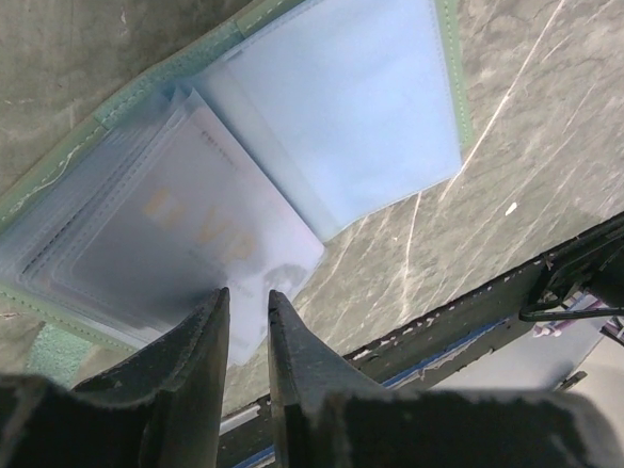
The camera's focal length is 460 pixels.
Operator: From where the camera stands, is the spot at [225, 155] or the black rail @ [477, 318] closer?
Robot: spot at [225, 155]
Operator: Estimate how far from the lens the spot at [257, 253] is. [m] Just the number.
Robot: 0.153
Operator: Does the spot at [89, 73] lie farther from the camera than the spot at [558, 375]?
Robot: no
Operator: In terms of distance to the camera, which is greater: the spot at [307, 28] or the spot at [312, 129]?
Robot: spot at [312, 129]
Operator: Need depth of the spot at [218, 246] from the camera. [m] Just the number.
Robot: 0.139
